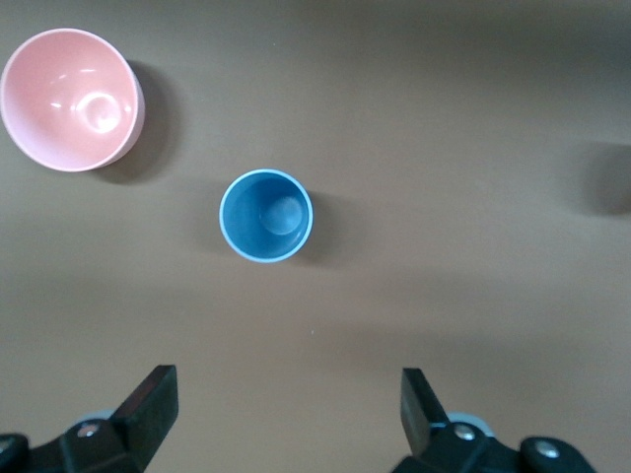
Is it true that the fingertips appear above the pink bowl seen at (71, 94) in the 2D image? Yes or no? no
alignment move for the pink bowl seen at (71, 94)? left by 252 millimetres, then up by 185 millimetres
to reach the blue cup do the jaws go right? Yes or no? no
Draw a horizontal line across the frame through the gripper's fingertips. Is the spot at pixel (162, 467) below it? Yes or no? yes
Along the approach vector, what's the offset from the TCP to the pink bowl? 267 millimetres
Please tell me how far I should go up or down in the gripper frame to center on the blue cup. up by 61 millimetres
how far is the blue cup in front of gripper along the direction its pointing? 273 millimetres
